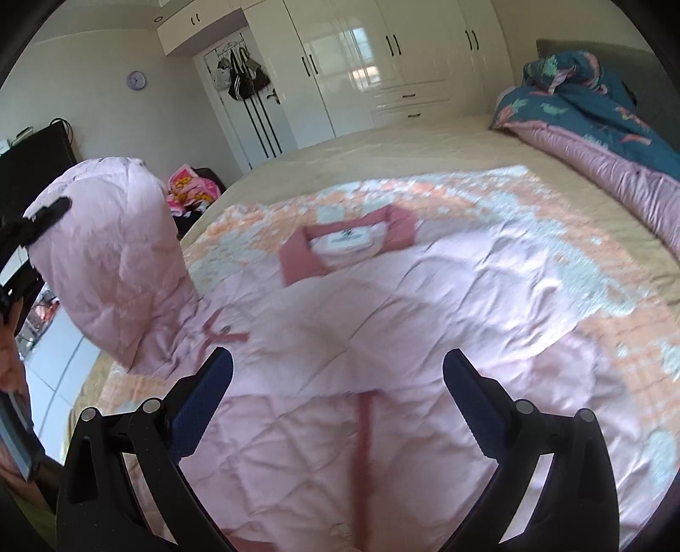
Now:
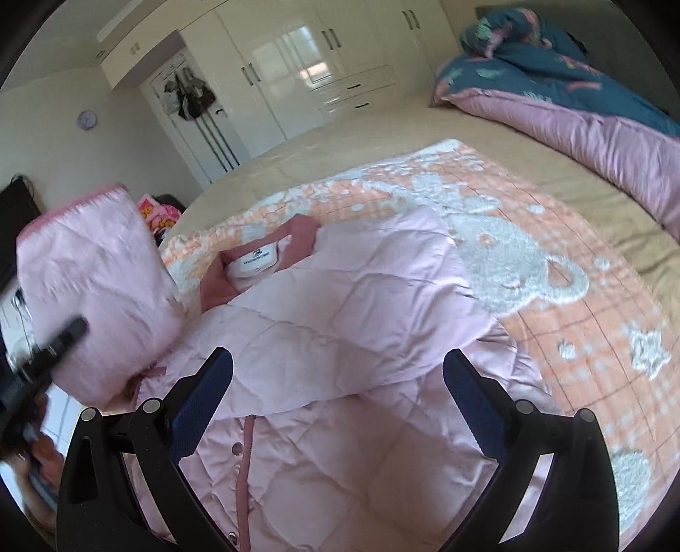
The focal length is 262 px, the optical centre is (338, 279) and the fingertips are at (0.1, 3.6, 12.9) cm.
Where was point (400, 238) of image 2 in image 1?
[508, 242]
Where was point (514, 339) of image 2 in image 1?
[593, 335]
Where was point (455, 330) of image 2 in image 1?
[561, 321]
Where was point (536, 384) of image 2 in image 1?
[606, 370]
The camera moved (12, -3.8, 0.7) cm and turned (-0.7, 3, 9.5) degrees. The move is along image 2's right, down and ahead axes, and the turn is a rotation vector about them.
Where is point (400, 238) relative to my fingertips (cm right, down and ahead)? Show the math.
In image 1: (508, 242)
Lens distortion: too large to triangulate
Estimated depth ≈ 27.1 cm
Right of the camera ≈ 6.6 cm
Down from the camera ≈ -4.3 cm
Offset = (right, down, depth) − fingertips = (6.6, -4.3, 27.1) − (0.1, 3.6, 12.9) = (6.5, -7.9, 14.2) cm
Between the fingers? no
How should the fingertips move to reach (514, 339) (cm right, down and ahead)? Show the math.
In image 1: (593, 335)
Lens distortion: too large to triangulate
Estimated depth ≈ 17.7 cm
Right of the camera ≈ 14.6 cm
Down from the camera ≈ 5.1 cm
Offset = (right, down, depth) − fingertips = (14.6, 5.1, 17.7) − (0.1, 3.6, 12.9) = (14.5, 1.5, 4.8) cm
Between the fingers? no
